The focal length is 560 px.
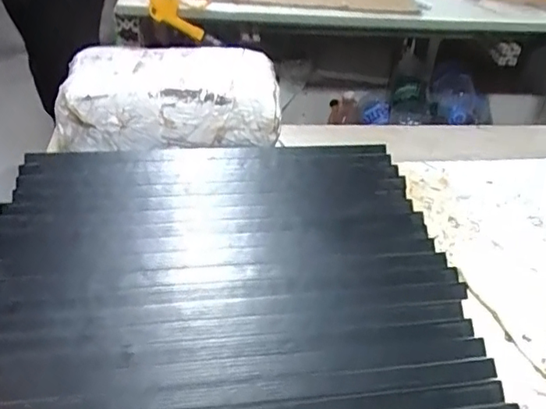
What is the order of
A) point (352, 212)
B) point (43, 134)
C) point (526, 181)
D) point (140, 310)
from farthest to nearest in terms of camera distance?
point (43, 134), point (526, 181), point (352, 212), point (140, 310)

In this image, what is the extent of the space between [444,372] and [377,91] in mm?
1680

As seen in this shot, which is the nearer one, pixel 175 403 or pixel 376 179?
pixel 175 403

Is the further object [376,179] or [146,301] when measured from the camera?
[376,179]

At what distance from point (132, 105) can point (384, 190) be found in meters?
0.30

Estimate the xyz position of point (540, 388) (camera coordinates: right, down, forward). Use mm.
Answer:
(218, 149, 457)

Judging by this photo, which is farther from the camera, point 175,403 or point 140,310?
point 140,310

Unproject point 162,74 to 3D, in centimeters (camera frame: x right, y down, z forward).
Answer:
(-13.0, -15.3, 66.2)

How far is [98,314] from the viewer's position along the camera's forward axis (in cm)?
43.6

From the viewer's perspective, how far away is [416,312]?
449 millimetres

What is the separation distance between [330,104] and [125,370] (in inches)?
74.34

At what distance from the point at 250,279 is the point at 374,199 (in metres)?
0.19

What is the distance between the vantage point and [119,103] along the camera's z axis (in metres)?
0.64

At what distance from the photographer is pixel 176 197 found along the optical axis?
576mm

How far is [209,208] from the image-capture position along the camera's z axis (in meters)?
0.56

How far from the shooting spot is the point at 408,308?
17.82 inches

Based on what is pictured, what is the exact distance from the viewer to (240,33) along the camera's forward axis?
150.9 cm

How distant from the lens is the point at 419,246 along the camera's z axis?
0.51 metres

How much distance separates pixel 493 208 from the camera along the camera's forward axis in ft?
2.17

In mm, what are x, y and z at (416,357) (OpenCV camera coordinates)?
(105, 111, 412)

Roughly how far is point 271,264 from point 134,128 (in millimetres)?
279

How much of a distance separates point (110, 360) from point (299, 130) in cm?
49.1

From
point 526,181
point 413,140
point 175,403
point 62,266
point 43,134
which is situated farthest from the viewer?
point 43,134
